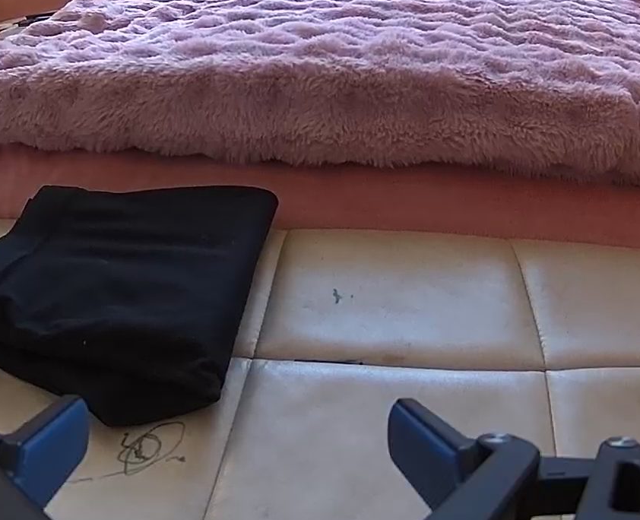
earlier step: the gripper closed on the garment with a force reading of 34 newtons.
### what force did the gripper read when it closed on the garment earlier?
it read 34 newtons.

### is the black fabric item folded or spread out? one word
folded

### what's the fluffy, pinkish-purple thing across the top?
a plush blanket

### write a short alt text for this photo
gripper near folded black cloth by a bed

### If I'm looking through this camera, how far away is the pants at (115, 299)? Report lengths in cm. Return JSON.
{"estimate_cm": 37.7}

